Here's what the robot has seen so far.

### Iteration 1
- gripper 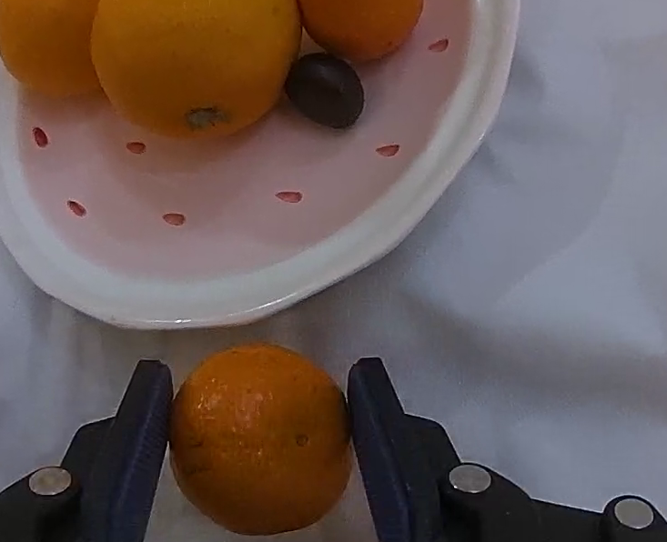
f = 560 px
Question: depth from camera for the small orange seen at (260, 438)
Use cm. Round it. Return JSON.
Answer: {"estimate_cm": 11}

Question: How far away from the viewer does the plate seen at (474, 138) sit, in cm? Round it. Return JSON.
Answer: {"estimate_cm": 13}

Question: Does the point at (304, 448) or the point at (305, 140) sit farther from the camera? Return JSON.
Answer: {"estimate": "point at (305, 140)"}

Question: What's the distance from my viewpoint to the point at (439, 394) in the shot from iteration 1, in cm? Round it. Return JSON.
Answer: {"estimate_cm": 14}


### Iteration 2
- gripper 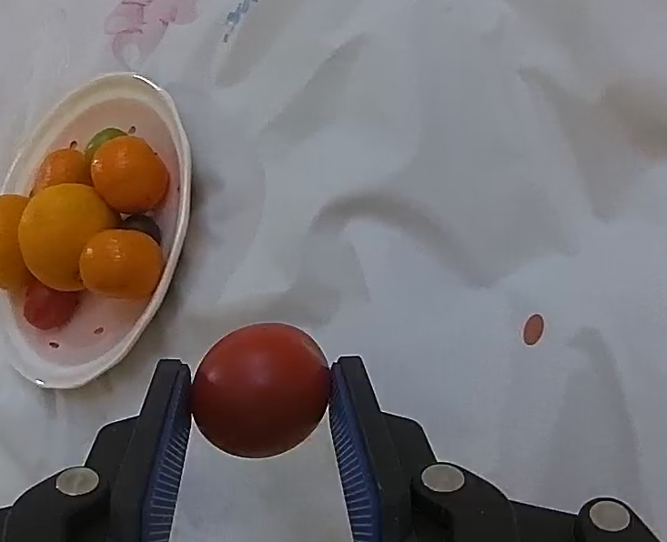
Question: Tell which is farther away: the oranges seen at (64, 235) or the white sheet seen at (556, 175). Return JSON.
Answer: {"estimate": "oranges"}

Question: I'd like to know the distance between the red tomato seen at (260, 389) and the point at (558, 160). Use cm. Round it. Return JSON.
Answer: {"estimate_cm": 14}

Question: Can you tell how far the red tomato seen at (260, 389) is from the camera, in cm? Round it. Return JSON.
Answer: {"estimate_cm": 12}

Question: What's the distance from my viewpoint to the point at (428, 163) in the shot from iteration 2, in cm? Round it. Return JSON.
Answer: {"estimate_cm": 21}

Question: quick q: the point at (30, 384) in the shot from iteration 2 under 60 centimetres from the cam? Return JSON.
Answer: {"estimate": true}

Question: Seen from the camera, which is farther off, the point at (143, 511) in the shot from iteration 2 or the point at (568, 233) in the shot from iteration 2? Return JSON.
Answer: {"estimate": "point at (568, 233) in the shot from iteration 2"}

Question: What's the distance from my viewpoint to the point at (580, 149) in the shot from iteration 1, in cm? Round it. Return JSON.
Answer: {"estimate_cm": 14}

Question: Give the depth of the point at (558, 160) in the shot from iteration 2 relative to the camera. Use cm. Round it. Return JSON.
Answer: {"estimate_cm": 19}

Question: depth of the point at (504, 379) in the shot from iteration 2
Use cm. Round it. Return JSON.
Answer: {"estimate_cm": 18}

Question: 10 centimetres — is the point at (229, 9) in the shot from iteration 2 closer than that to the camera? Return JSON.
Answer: {"estimate": false}

